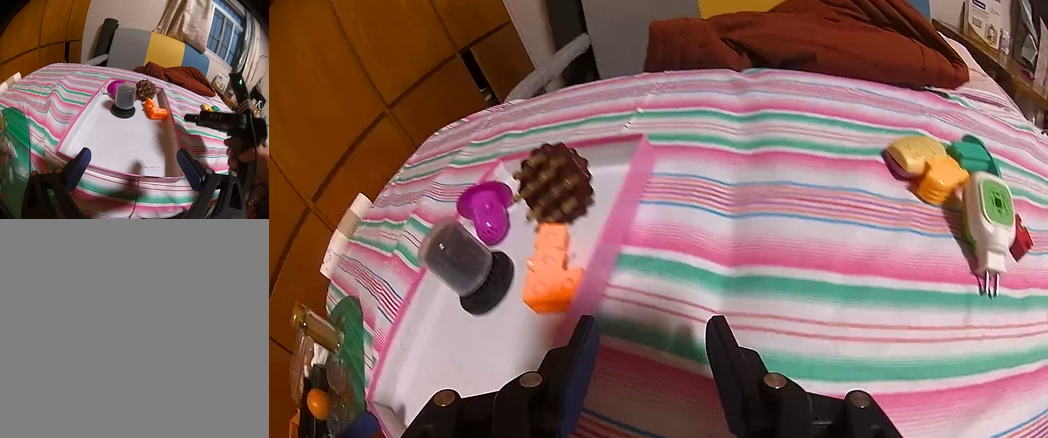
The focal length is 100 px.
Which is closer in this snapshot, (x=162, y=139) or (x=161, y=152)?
(x=161, y=152)

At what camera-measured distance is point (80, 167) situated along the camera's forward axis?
79mm

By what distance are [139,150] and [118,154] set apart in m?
0.04

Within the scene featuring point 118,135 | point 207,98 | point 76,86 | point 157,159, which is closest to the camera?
point 157,159

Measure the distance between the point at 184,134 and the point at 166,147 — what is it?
0.272 ft

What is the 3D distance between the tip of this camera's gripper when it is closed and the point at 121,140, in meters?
0.06

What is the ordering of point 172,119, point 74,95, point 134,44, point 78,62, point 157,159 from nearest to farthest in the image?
1. point 157,159
2. point 172,119
3. point 74,95
4. point 134,44
5. point 78,62

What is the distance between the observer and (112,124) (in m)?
0.21

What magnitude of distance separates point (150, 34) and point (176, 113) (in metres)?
0.97

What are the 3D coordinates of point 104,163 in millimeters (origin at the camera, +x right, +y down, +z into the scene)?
(-46, 71, 146)

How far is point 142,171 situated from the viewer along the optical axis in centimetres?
14.7

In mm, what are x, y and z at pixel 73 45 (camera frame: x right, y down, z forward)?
(-716, -847, 836)

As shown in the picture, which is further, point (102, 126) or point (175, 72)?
point (175, 72)

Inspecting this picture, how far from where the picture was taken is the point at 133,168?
14.9cm

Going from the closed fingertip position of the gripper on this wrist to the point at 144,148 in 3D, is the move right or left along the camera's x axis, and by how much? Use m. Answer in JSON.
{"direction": "right", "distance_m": 0.020}

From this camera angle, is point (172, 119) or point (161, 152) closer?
point (161, 152)

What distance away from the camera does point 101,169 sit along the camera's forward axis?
115 mm

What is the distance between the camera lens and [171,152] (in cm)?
17.7

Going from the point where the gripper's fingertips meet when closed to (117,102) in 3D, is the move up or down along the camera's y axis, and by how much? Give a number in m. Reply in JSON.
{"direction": "up", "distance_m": 0.068}

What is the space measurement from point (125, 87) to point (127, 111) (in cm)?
5.3

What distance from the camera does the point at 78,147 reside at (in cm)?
15.6

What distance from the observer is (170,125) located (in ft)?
0.72

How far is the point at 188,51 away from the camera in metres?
0.83

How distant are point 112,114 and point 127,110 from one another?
3.7cm

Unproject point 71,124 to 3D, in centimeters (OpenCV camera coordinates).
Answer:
(-10.7, 1.2, 15.5)

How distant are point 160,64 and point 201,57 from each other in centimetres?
53.4

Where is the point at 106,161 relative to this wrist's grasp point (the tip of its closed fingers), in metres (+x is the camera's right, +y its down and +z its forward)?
(-0.042, 0.034, 0.019)
